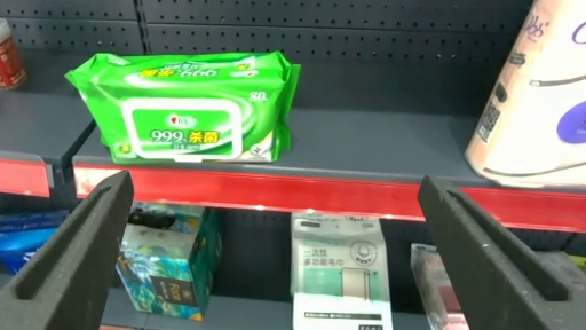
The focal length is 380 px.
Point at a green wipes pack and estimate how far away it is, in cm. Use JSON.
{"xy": [188, 109], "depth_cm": 34.7}
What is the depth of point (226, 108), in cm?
34.9
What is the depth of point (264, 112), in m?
0.358
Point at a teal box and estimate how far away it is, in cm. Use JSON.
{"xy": [171, 244], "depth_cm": 57.9}
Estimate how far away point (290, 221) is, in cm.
84.6
